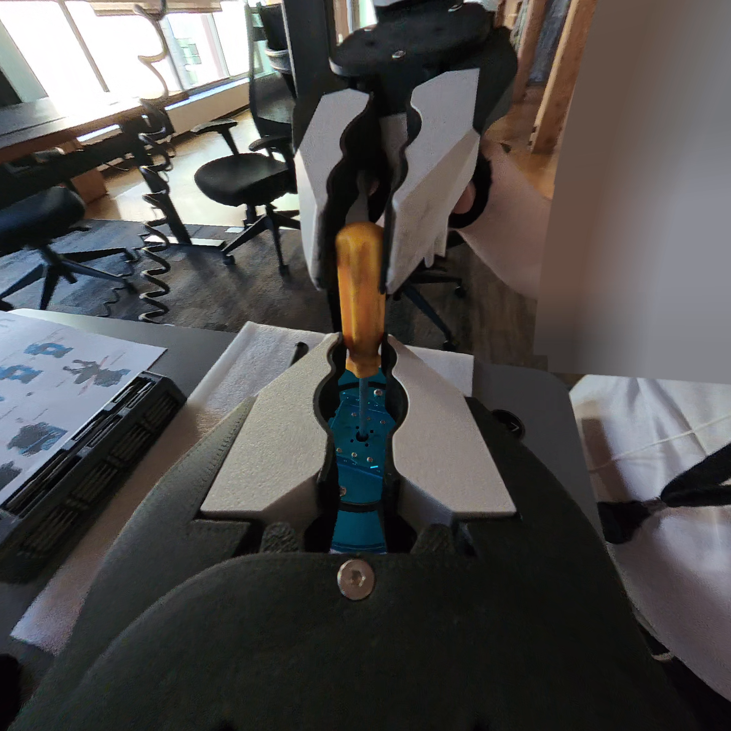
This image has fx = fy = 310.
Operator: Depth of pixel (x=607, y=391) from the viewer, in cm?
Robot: 31.5 centimeters
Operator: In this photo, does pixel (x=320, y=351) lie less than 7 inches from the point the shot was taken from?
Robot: yes
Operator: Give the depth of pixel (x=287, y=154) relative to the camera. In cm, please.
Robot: 142.9 centimeters
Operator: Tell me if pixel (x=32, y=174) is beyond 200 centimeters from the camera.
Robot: no
